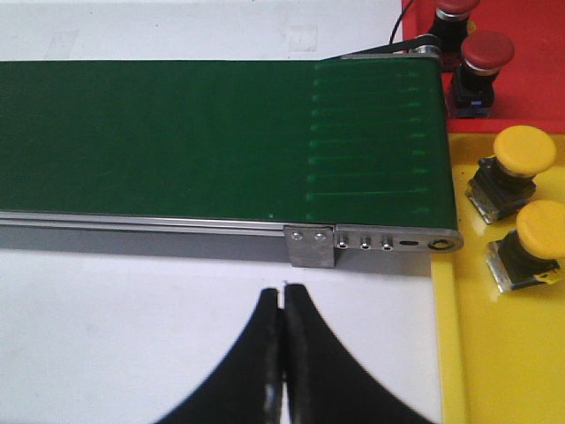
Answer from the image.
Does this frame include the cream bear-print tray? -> no
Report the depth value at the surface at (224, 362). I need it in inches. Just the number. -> 3.1
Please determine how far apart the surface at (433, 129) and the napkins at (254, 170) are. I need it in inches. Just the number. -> no napkins in view
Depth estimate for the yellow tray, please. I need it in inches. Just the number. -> 10.9
